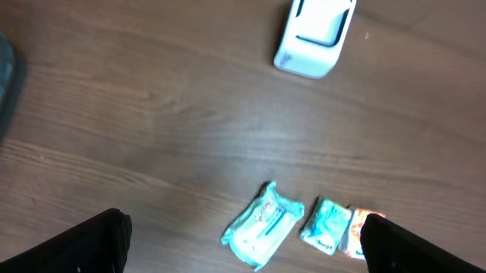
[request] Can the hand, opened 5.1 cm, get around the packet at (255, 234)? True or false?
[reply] false
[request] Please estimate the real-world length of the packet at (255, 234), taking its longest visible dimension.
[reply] 11.2 cm
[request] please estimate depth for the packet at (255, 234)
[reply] 36.6 cm
